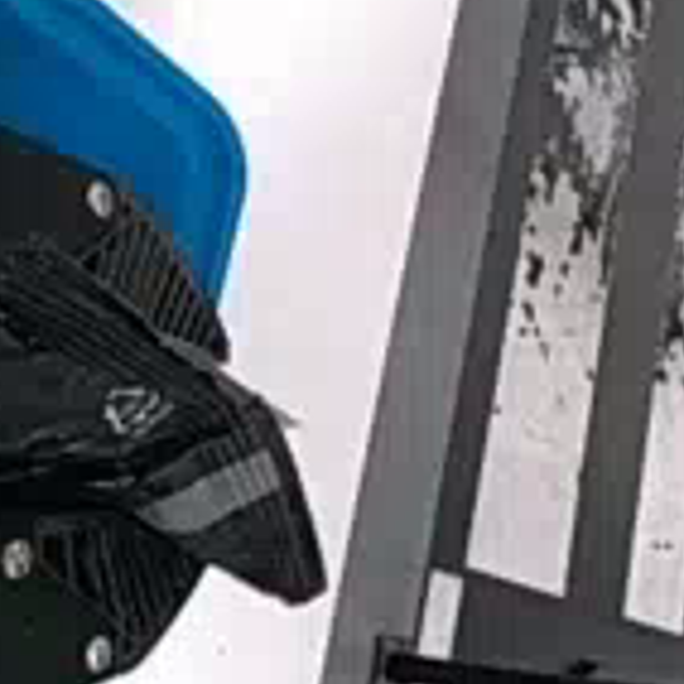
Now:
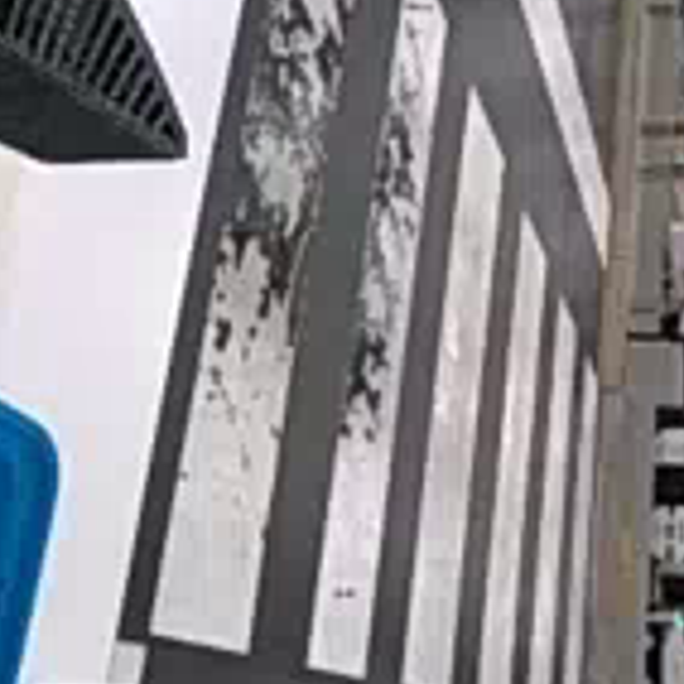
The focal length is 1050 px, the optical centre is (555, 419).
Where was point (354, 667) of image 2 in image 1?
[671, 623]
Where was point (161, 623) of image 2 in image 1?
[476, 557]
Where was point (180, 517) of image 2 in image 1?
[494, 452]
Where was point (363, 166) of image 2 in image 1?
[677, 101]
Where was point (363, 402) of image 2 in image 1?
[680, 348]
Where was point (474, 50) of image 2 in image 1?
out of view
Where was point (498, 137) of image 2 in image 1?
out of view
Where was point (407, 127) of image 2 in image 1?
out of view
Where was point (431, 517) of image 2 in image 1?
out of view
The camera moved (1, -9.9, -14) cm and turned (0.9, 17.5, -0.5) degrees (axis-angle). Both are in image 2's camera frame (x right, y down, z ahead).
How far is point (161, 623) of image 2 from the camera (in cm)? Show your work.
In image 1: (476, 557)
Lens distortion: small
Corrected for the turn = (476, 557) rotated by (-0.9, -17.5, 0.5) degrees = (133, 583)
Shift in y = 583 − 623 = -40 px
Pixels from centre = 583 − 419 = 164 px
Depth = (focal length × move down − pixels from centre × move ahead) / shift = (1050 × (-9.9) − 164 × (-14)) / (-40) = (-10395 − (-2296)) / (-40) = -8099 / (-40) = 202.5 cm
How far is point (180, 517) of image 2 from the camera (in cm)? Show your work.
In image 1: (494, 452)
Lens distortion: small
Corrected for the turn = (494, 452) rotated by (-0.9, -17.5, 0.5) degrees = (155, 469)
Shift in y = 469 − 517 = -48 px
Pixels from centre = 469 − 419 = 50 px
Depth = (focal length × move down − pixels from centre × move ahead) / shift = (1050 × (-9.9) − 50 × (-14)) / (-48) = (-10395 − (-700)) / (-48) = -9695 / (-48) = 202.0 cm
